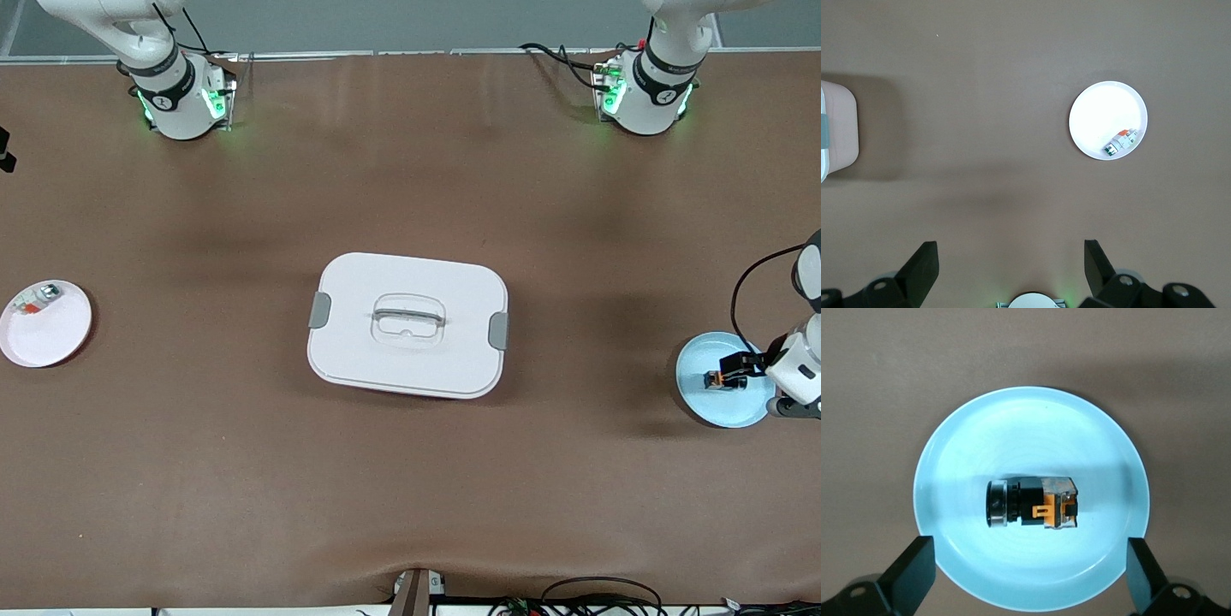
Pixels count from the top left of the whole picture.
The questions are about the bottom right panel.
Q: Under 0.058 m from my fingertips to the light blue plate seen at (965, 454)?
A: No.
